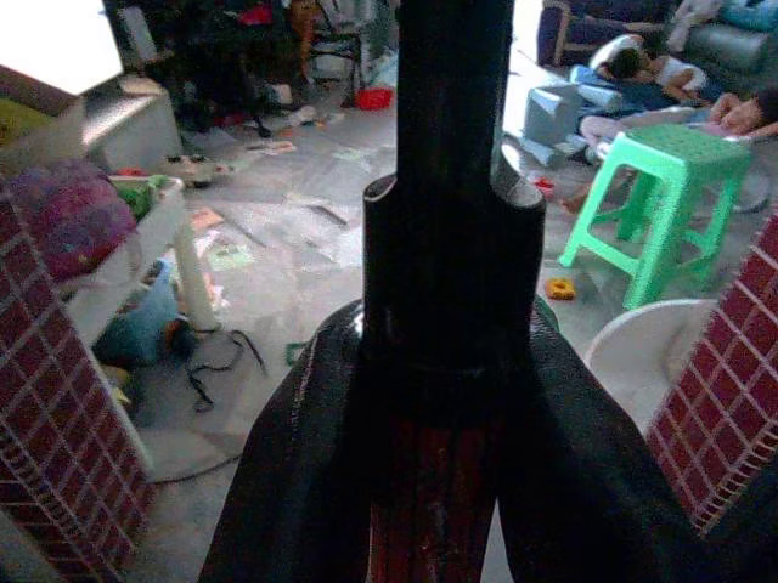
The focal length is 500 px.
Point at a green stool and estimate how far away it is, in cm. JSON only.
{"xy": [676, 158], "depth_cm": 119.8}
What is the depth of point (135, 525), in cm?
84.6
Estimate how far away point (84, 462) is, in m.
0.699
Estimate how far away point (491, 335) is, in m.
0.063
